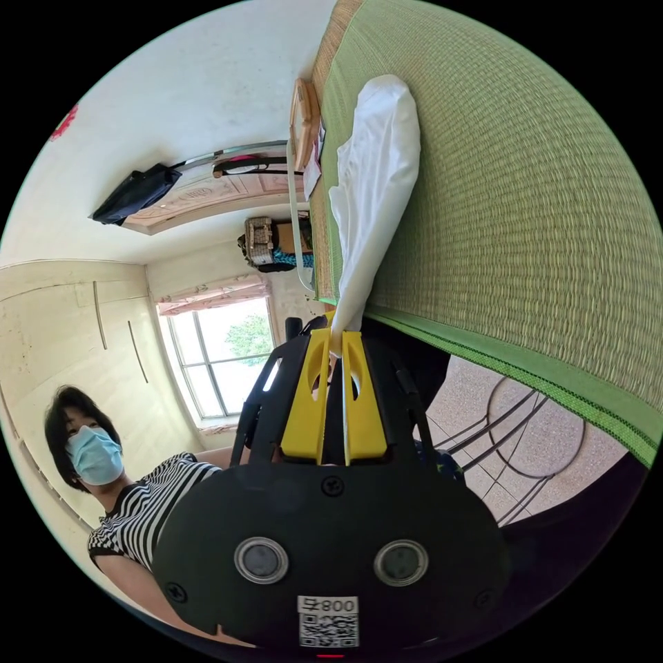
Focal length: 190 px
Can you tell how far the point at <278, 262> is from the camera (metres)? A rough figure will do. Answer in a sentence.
The z-distance from the camera to the point at <278, 262> is 2.5m.
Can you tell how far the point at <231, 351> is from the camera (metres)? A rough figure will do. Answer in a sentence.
The z-distance from the camera to the point at <231, 351> is 3.2m.
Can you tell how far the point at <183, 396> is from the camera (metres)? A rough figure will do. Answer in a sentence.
The z-distance from the camera to the point at <183, 396> is 3.0m.
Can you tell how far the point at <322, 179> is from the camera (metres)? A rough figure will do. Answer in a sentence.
The z-distance from the camera to the point at <322, 179> is 0.6m.
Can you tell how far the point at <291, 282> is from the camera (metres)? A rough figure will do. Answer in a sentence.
The z-distance from the camera to the point at <291, 282> is 2.9m.
